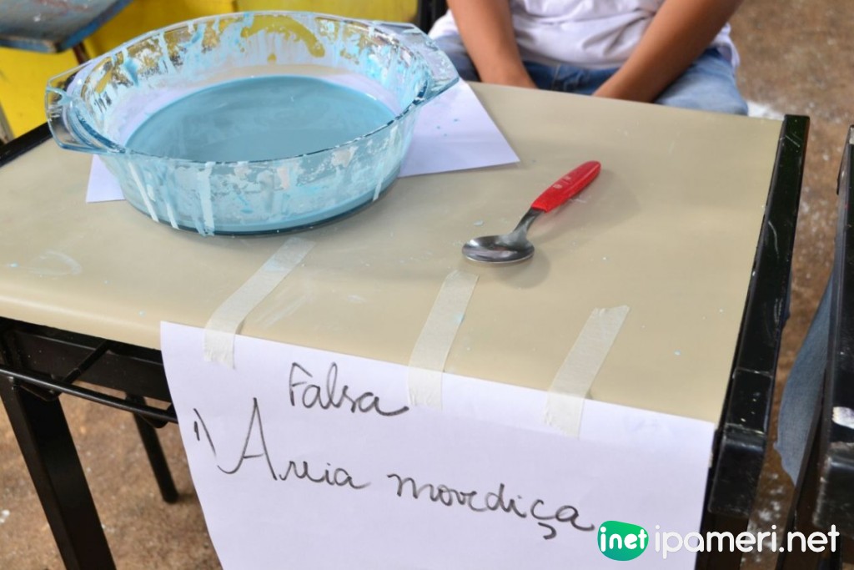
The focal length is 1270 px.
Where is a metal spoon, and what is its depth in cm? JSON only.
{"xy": [540, 205], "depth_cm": 82.2}
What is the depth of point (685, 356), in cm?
71.0
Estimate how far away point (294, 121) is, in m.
0.885
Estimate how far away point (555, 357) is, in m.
0.712
